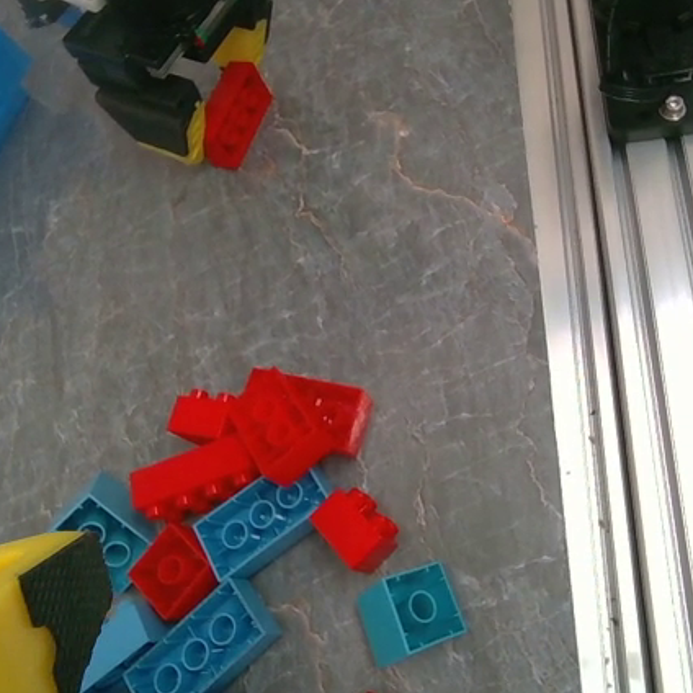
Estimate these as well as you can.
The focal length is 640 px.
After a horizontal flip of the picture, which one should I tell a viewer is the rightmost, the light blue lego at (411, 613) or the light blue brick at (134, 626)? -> The light blue brick
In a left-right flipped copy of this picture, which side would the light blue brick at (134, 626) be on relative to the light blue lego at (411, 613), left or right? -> Right
